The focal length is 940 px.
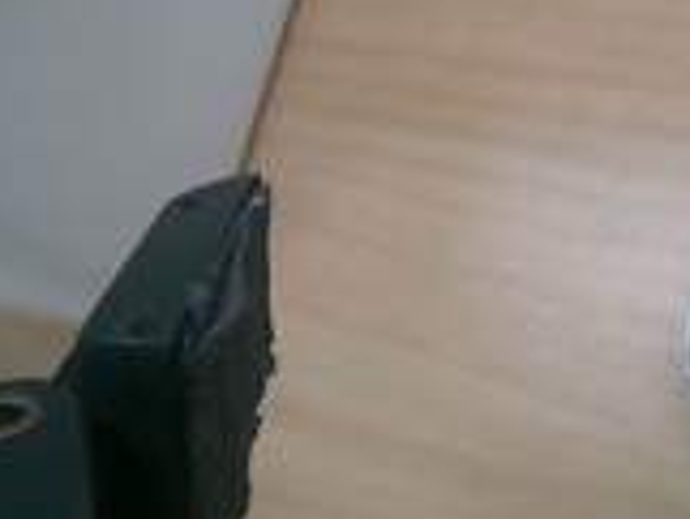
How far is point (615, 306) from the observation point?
20.8 cm

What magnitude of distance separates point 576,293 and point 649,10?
2.95 inches

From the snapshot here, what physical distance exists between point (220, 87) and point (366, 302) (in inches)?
2.86

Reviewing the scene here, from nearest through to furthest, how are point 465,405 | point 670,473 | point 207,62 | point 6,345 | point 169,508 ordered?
1. point 169,508
2. point 670,473
3. point 465,405
4. point 207,62
5. point 6,345

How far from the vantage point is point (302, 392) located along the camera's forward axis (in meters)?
0.24

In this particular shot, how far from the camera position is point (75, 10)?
211 millimetres

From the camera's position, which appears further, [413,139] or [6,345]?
[6,345]

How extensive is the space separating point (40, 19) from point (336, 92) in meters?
0.09

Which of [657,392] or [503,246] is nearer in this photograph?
[657,392]

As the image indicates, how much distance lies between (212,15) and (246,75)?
0.88 inches

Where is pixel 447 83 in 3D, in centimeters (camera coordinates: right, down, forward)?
(2.8, -4.8, 25.0)

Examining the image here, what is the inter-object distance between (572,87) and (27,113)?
12.9 centimetres

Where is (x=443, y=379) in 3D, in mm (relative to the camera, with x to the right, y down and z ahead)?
(24, 28, 224)

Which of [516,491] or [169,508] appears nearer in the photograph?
[169,508]

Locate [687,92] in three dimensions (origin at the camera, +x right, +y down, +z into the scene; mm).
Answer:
(82, -40, 214)

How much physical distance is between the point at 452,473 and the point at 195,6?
135mm

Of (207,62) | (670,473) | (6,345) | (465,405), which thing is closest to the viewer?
(670,473)

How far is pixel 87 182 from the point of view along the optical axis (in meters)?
0.22

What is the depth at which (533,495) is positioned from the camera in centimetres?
20.5

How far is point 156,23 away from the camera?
0.766 feet

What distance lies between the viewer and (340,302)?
9.64 inches

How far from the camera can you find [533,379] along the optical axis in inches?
8.36

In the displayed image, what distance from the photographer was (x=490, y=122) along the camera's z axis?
0.24m
